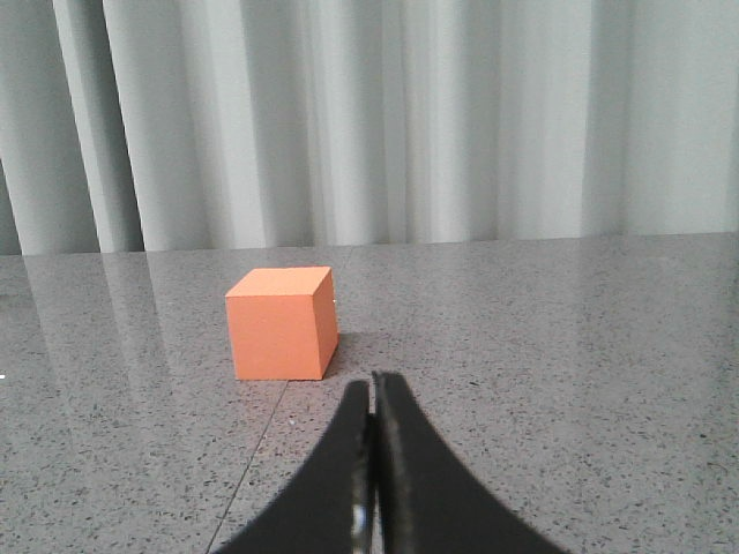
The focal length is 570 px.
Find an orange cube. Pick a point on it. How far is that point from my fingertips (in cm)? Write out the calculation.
Where the fingertips would meet: pixel (380, 419), depth ≈ 11.7 cm
Orange cube: pixel (283, 322), depth ≈ 37.9 cm
Ahead = object depth - fingertip depth = 37.9 - 11.7 = 26.2 cm
Right of the fingertips ≈ -5.8 cm
Down from the fingertips ≈ 0.7 cm
Total distance = √(ahead² + right² + down²) = √(26.2² + (-5.8)² + 0.7²) = 26.8 cm
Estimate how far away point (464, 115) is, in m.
0.68
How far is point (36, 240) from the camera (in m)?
0.77
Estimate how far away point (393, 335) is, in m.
0.45
